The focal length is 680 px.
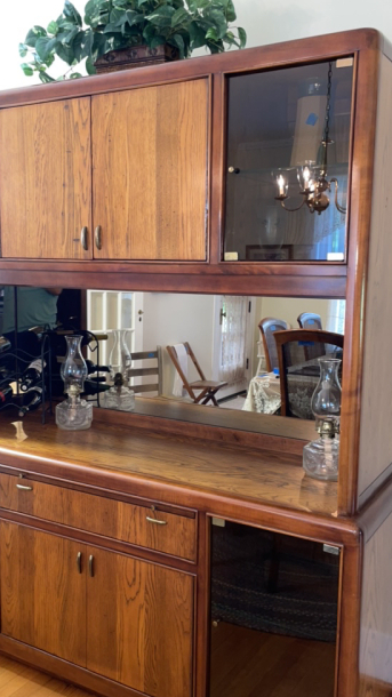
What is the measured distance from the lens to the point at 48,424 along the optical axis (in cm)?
264

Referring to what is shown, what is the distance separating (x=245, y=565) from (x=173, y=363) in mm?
799

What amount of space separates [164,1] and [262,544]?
167cm

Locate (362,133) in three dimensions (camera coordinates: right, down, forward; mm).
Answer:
(402, -520, 1668)

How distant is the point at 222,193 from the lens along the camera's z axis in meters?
1.92

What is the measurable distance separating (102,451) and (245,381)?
543 mm

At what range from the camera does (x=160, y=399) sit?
2.51 meters

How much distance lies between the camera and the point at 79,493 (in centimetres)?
215

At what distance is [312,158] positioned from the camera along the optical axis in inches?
71.6

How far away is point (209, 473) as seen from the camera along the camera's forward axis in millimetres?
2077

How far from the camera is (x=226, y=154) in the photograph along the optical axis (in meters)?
1.92

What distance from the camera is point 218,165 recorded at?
1.91m

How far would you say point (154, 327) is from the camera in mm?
2435

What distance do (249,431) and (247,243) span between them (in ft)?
2.35

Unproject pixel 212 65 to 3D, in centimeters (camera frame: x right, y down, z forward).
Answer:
(4, -78, 190)

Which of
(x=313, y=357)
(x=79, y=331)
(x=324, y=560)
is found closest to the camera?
(x=324, y=560)

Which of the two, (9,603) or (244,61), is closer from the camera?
(244,61)

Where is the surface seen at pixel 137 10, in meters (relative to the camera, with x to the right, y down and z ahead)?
(-0.18, -1.05, 2.13)

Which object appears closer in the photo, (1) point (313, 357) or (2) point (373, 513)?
(2) point (373, 513)

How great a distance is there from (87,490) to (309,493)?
698 millimetres

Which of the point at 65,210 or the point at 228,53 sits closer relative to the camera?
the point at 228,53

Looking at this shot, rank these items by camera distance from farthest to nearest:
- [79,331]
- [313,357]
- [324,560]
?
[79,331]
[313,357]
[324,560]

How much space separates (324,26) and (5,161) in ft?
3.77
